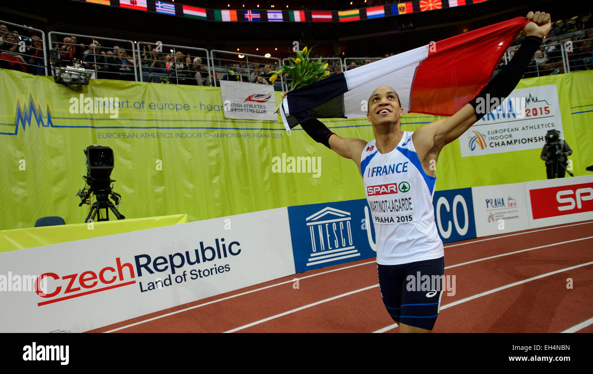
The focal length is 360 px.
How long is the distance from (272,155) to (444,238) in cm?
581

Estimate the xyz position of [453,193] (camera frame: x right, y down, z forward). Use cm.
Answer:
(413, 18, 939)

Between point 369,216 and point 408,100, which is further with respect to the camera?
point 369,216

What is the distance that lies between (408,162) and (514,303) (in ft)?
12.3

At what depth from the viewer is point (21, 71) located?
8.59m

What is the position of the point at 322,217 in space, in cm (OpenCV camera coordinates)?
(58, 70, 807)

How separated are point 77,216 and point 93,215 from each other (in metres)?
2.68

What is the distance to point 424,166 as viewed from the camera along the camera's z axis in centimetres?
258

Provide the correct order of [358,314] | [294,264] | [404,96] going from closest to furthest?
[404,96] < [358,314] < [294,264]

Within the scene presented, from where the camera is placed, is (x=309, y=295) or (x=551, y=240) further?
(x=551, y=240)

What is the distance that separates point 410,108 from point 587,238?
7494mm

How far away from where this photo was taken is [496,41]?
11.2ft

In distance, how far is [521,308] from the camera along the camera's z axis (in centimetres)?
474

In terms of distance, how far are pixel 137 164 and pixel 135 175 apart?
0.30 meters

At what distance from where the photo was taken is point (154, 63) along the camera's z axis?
12164 mm

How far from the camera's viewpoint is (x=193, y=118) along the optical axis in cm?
1053

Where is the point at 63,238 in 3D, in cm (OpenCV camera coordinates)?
(-385, 85, 588)

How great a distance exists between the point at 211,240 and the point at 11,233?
3075 mm

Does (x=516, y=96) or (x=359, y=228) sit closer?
(x=359, y=228)

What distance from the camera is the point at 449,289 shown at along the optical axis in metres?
5.89

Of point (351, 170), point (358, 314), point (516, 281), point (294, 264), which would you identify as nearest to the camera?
point (358, 314)

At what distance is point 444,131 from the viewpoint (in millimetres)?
2541

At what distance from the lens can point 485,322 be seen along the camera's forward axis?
4391mm
